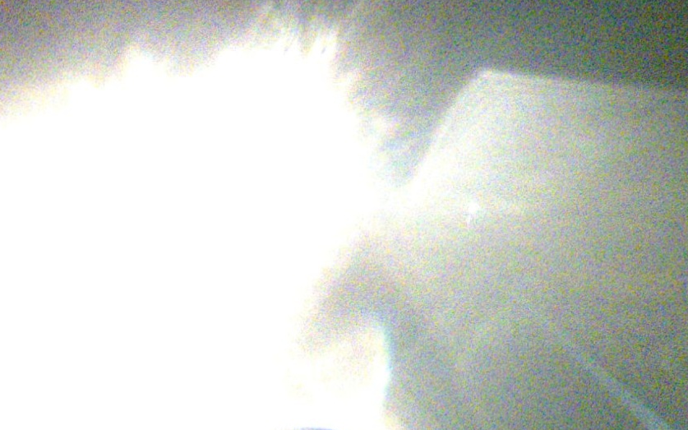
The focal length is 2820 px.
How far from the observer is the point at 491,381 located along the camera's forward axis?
19.1 meters

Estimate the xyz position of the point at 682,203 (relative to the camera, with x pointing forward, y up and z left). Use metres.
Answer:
(49.91, 0.20, -6.01)

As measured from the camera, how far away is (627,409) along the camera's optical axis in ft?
58.0

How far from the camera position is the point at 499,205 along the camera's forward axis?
62.0m

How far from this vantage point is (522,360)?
2111 cm

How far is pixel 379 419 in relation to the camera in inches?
652

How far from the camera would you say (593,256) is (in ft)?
148

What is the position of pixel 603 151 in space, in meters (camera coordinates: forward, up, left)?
(68.86, 1.54, -6.36)

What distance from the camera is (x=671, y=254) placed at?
4230 centimetres

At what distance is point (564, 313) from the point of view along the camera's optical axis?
28.1 meters

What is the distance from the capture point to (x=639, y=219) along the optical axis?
51.8m

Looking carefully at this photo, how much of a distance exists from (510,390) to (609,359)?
10.2ft

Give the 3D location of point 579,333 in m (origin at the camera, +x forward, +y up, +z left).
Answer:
(25.13, -1.05, -2.10)
